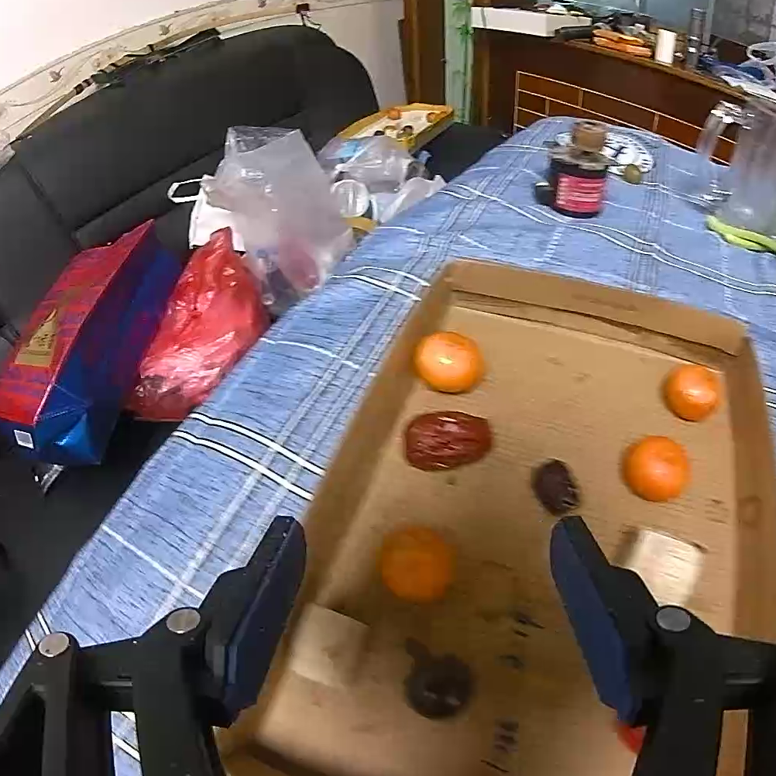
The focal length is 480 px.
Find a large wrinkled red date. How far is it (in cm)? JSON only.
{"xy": [441, 441], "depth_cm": 22.5}
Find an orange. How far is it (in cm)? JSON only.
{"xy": [653, 466], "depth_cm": 20.9}
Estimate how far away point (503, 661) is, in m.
0.17
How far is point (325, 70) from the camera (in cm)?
97.5
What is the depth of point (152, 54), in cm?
75.0
